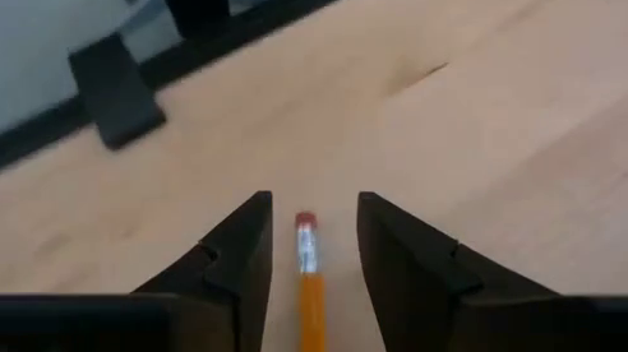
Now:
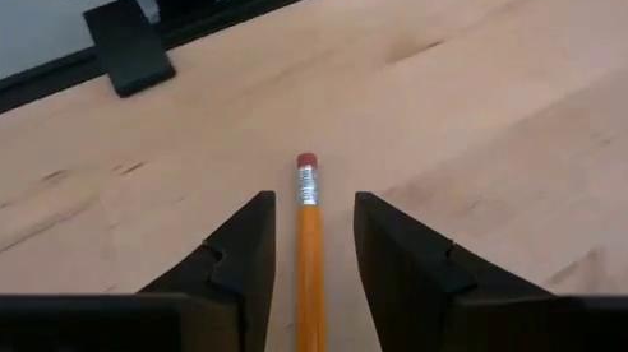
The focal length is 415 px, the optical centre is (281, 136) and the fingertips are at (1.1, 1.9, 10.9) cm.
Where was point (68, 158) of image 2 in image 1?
[63, 223]
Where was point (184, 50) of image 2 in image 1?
[174, 90]
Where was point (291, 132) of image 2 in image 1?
[288, 181]
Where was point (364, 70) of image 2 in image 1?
[365, 102]
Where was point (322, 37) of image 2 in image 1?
[320, 64]
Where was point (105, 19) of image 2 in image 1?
[89, 63]
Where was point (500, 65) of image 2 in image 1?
[510, 89]
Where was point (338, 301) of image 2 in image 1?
out of view
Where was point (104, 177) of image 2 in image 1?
[100, 243]
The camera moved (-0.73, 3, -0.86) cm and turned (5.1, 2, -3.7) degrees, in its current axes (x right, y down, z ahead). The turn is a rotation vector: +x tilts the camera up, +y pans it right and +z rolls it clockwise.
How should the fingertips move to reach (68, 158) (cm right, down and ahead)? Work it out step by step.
In image 1: (63, 223)
Lens distortion: small
With the camera's turn undone = (63, 223) rotated by (-5.1, -2, 3.7) degrees = (32, 249)
Shift in y = 249 − 158 = 91 px
Pixels from centre = 249 − 136 = 113 px
Depth = (focal length × move down − pixels from centre × move ahead) / shift = (415 × 3 − 113 × (-0.86)) / 91 = (1245 − (-97.18)) / 91 = 1342.18 / 91 = 14.7 cm
Right of the camera = (x − centre x) × depth / focal length = (68 − 281) × 14.7 / 415 = -7.5 cm
Down from the camera = (y − centre y) × depth / focal length = (158 − 136) × 14.7 / 415 = 0.8 cm
Offset = (right, down, depth) − fingertips = (-7.5, 0.8, 14.7) − (1.1, 1.9, 10.9) = (-8.6, -1.1, 3.8) cm
Between the fingers? no
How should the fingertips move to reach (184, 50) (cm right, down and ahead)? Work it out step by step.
In image 1: (174, 90)
Lens distortion: small
With the camera's turn undone = (174, 90) rotated by (-5.1, -2, 3.7) degrees = (161, 120)
Shift in y = 120 − 50 = 70 px
Pixels from centre = 120 − 136 = -16 px
Depth = (focal length × move down − pixels from centre × move ahead) / shift = (415 × 3 − (-16) × (-0.86)) / 70 = (1245 − 13.76) / 70 = 1231.24 / 70 = 17.6 cm
Right of the camera = (x − centre x) × depth / focal length = (184 − 281) × 17.6 / 415 = -4.1 cm
Down from the camera = (y − centre y) × depth / focal length = (50 − 136) × 17.6 / 415 = -3.6 cm
Offset = (right, down, depth) − fingertips = (-4.1, -3.6, 17.6) − (1.1, 1.9, 10.9) = (-5.2, -5.5, 6.7) cm
Between the fingers? no
